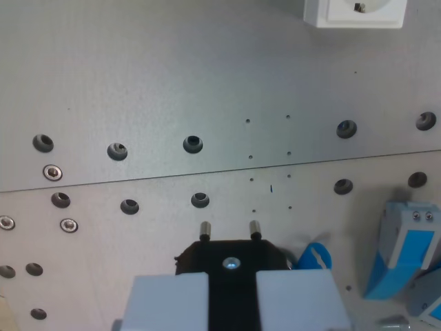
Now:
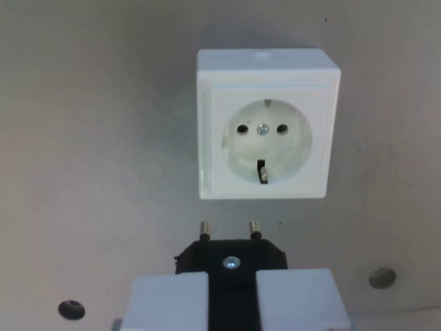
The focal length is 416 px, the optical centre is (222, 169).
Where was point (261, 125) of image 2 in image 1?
out of view
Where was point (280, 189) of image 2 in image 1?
[374, 18]
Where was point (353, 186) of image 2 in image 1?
[412, 42]
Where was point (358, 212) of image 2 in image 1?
[413, 64]
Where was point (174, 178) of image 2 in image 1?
[282, 33]
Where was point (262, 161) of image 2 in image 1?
[359, 3]
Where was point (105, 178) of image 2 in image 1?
[232, 32]
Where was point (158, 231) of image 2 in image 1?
[265, 78]
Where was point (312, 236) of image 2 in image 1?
[377, 85]
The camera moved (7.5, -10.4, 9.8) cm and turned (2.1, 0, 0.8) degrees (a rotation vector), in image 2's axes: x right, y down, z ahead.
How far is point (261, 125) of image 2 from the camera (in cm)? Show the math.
In image 1: out of view, so can't triangulate
Depth by eye ≈ 19.7 cm
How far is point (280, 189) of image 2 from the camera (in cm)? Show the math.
In image 1: (374, 18)
Lens distortion: small
Corrected for the turn = (374, 18) rotated by (-2.1, 0, -0.8) degrees = (370, 33)
Shift in y = 33 - 189 = -156 px
Pixels from centre = 33 - 169 = -136 px
Depth = (focal length * move down - pixels from centre * move ahead) / shift = (416 * (-10.4) - (-136) * 9.8) / (-156) = (-4326.4 - (-1332.8)) / (-156) = -2993.6 / (-156) = 19.2 cm
